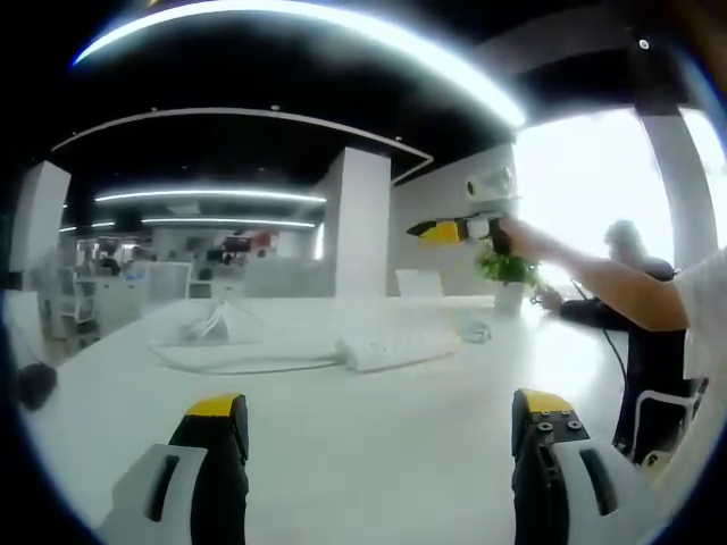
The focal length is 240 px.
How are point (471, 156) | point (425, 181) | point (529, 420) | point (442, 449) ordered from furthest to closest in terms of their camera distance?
1. point (425, 181)
2. point (471, 156)
3. point (442, 449)
4. point (529, 420)

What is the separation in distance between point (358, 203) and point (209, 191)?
2.748m

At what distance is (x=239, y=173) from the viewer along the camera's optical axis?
325.2 centimetres

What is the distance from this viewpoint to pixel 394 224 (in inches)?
137.22

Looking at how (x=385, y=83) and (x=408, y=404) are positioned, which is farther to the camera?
(x=385, y=83)

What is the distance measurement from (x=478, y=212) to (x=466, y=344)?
0.239m

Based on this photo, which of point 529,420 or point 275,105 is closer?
point 529,420

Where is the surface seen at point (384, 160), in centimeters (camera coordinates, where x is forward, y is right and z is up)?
(311.8, 17.4, 174.8)

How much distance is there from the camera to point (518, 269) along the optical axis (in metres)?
0.865

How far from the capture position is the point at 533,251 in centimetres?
31.6

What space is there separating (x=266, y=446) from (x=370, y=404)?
111 mm

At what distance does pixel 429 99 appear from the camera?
6.044ft

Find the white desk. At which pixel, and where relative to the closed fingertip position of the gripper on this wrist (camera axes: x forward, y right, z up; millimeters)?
(375, 454), offset (15, 5, -71)

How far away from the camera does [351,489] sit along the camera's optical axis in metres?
0.103

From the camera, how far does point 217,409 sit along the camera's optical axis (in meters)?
0.073

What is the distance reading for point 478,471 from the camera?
11.7 centimetres

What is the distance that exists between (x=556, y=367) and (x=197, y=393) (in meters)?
0.490

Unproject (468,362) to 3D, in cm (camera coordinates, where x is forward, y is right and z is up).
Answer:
(32.8, 14.5, -12.0)
